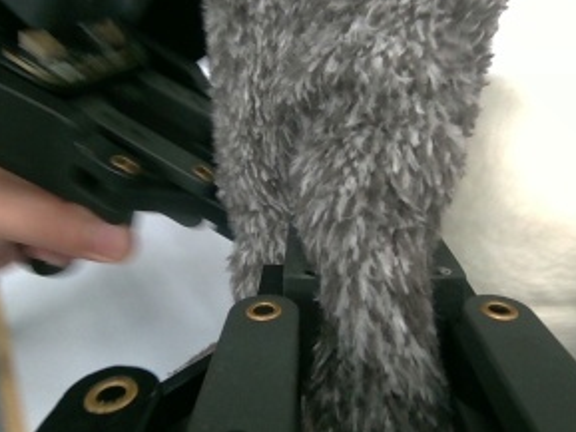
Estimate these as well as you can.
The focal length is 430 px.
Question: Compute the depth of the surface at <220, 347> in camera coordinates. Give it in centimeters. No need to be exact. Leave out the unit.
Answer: 7

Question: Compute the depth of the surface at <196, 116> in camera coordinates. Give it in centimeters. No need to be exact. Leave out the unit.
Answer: 16

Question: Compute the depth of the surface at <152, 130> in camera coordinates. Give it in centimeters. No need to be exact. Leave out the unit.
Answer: 15

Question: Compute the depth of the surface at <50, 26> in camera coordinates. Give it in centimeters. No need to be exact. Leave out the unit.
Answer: 13

